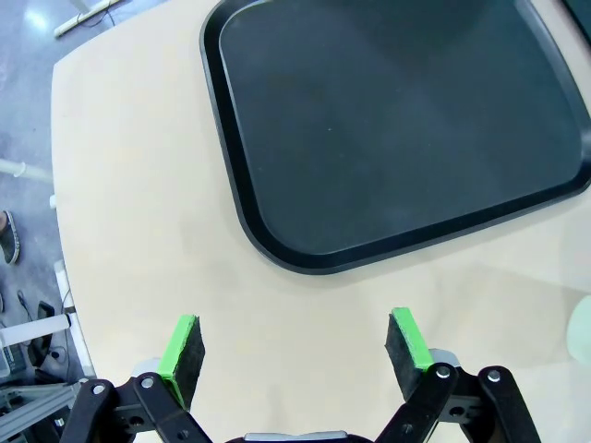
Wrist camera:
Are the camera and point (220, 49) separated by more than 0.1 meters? yes
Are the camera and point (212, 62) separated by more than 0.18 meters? yes
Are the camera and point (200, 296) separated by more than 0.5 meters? no
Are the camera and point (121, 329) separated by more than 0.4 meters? no
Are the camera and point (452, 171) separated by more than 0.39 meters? no
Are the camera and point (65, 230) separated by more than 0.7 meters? no
